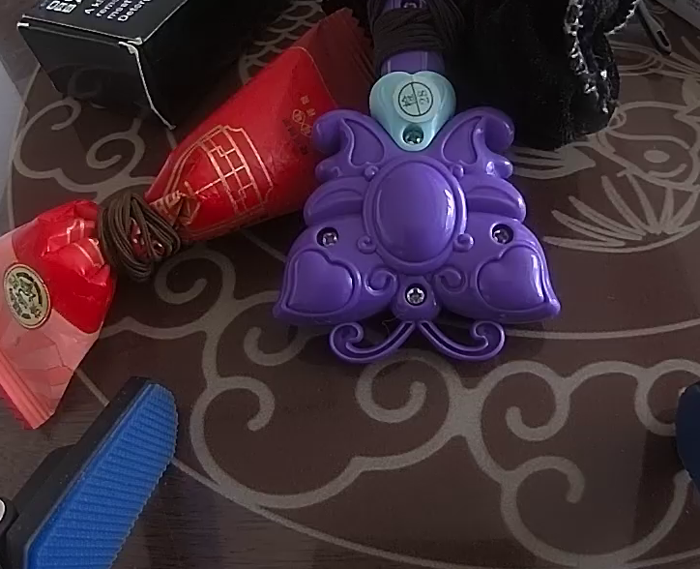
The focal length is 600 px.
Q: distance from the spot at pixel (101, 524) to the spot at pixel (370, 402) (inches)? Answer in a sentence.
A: The spot at pixel (101, 524) and the spot at pixel (370, 402) are 2.3in apart.
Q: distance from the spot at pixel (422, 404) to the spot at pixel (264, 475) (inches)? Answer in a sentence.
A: The spot at pixel (422, 404) and the spot at pixel (264, 475) are 1.4in apart.
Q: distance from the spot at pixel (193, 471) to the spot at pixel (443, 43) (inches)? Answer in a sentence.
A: The spot at pixel (193, 471) and the spot at pixel (443, 43) are 4.1in apart.
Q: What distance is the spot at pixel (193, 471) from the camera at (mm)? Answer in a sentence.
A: The estimated depth of the spot at pixel (193, 471) from the camera is 117mm.
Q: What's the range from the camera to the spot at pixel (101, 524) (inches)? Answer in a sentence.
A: The spot at pixel (101, 524) appears at a camera distance of 3.5in.
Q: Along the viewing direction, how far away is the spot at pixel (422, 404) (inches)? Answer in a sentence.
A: The estimated depth of the spot at pixel (422, 404) from the camera is 4.7in.
